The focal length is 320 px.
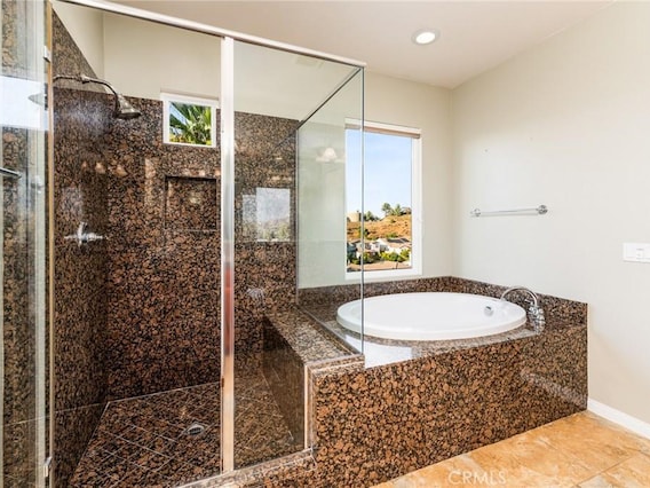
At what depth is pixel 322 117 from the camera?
236cm

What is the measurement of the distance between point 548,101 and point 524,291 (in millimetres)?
1450

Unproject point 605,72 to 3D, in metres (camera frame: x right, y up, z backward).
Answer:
(1.81, 1.10, -2.09)

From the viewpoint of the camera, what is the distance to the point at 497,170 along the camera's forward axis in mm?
2851

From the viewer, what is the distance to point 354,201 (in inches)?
79.6

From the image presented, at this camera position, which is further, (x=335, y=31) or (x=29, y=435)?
(x=335, y=31)

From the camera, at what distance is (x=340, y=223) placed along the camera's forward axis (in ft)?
7.19

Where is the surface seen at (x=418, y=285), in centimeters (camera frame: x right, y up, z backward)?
(91, -41, -317)

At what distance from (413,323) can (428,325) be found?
0.13 metres

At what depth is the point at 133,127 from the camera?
225cm

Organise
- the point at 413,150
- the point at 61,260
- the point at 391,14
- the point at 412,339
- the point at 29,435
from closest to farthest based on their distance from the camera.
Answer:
1. the point at 29,435
2. the point at 61,260
3. the point at 412,339
4. the point at 391,14
5. the point at 413,150

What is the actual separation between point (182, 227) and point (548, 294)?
2.78 meters

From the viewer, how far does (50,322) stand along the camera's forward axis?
1348 mm

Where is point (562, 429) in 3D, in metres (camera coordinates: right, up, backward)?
(1.42, -1.11, -1.94)

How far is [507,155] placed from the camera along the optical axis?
276cm

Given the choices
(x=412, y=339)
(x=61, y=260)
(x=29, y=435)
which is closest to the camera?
(x=29, y=435)

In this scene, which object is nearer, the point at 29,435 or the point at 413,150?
the point at 29,435

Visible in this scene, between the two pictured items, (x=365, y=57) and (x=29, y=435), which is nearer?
(x=29, y=435)

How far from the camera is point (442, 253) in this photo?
330cm

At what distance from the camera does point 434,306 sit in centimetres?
293

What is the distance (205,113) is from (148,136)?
46 cm

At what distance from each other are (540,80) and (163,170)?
292 centimetres

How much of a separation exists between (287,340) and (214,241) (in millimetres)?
1055
